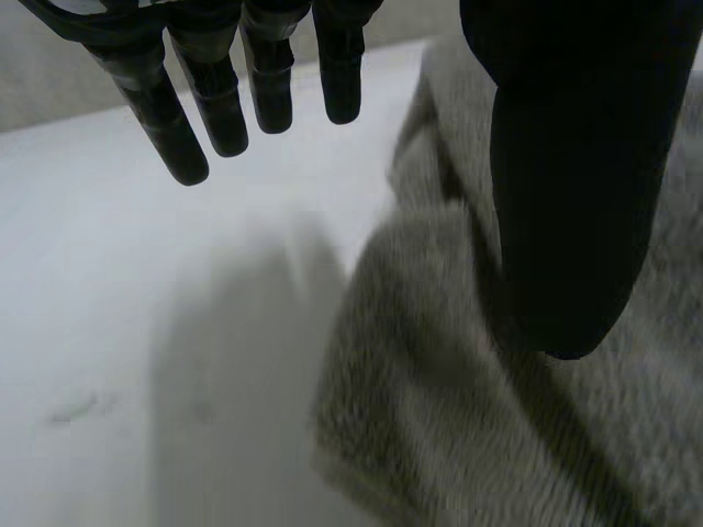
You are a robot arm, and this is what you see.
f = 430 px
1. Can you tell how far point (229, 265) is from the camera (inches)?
9.1 in
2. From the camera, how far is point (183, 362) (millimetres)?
177 mm
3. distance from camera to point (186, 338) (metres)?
0.189 m
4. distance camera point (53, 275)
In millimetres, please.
253 mm
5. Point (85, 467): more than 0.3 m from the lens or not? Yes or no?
no
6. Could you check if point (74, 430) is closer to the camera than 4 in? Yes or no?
no
